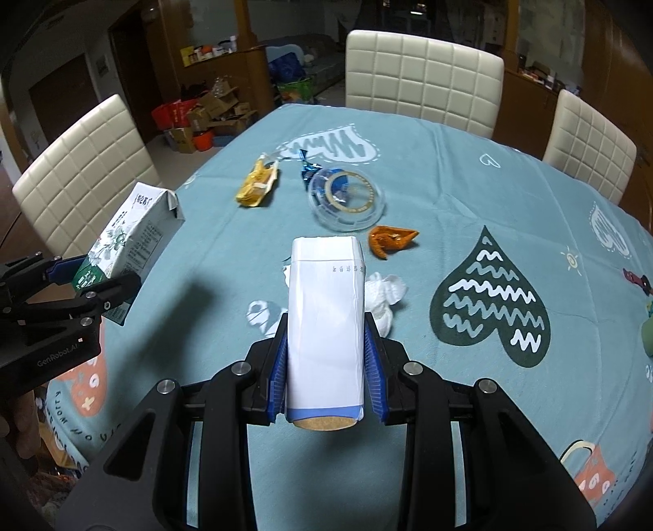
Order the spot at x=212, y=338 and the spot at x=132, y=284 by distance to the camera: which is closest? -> The spot at x=132, y=284
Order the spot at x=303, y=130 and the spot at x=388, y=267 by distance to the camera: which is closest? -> The spot at x=388, y=267
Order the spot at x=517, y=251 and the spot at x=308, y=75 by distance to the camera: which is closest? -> The spot at x=517, y=251
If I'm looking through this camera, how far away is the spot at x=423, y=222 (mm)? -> 276 millimeters
